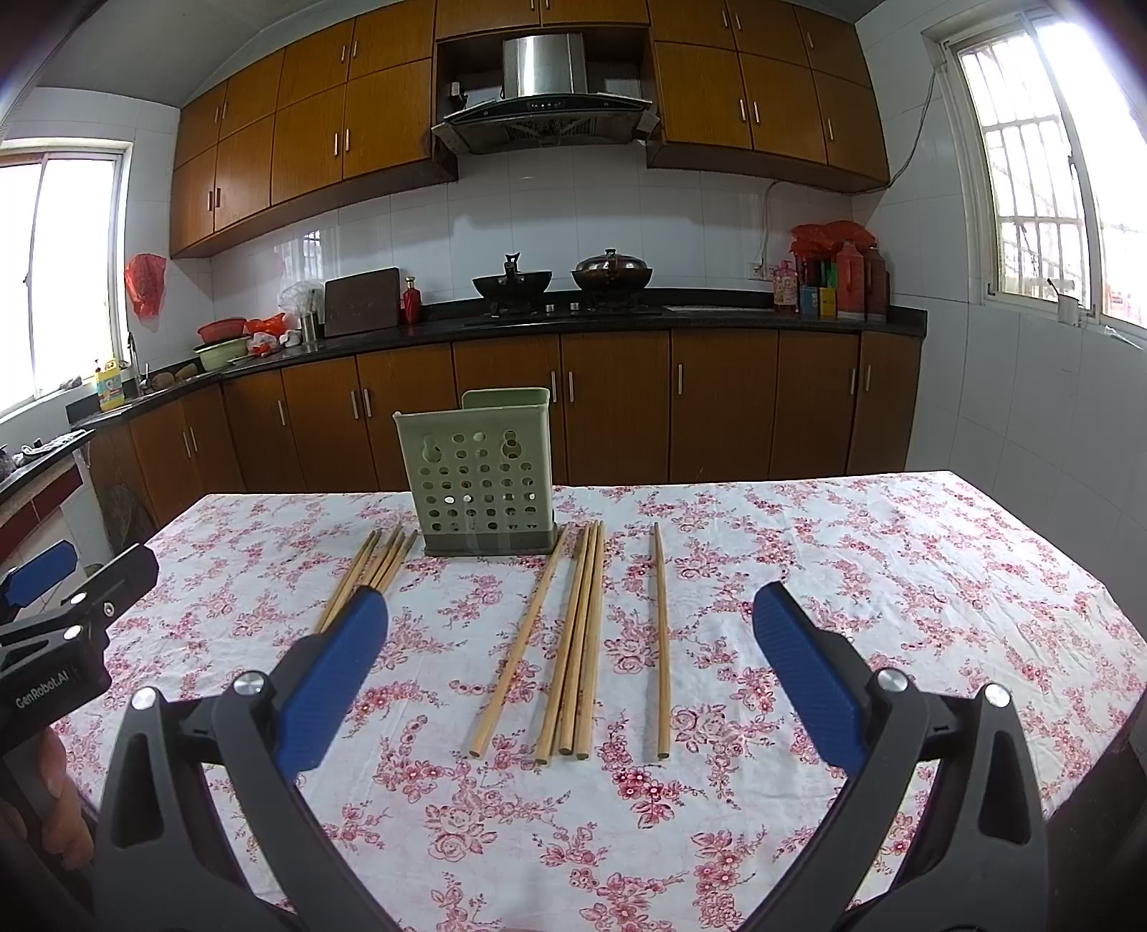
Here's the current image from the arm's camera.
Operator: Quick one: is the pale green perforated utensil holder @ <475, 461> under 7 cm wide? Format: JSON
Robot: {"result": false}
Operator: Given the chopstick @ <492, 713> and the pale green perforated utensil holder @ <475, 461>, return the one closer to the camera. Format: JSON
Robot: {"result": "chopstick"}
